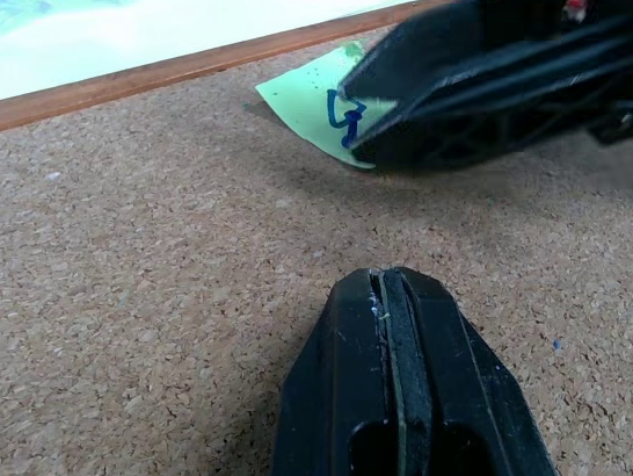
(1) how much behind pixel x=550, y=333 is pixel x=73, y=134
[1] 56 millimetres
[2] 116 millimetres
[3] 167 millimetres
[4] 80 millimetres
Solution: [1]
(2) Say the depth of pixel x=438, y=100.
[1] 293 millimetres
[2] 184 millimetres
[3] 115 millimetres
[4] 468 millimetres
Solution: [3]
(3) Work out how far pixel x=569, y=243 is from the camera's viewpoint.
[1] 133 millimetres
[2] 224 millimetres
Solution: [1]
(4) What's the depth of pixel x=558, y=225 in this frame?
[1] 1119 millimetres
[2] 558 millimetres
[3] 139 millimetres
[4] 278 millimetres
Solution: [3]
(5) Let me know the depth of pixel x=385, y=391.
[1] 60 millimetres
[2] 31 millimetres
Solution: [1]
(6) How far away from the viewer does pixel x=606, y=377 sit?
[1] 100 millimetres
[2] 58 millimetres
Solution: [1]
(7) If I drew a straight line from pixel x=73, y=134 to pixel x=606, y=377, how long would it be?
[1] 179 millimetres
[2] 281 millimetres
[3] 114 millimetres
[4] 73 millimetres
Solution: [1]
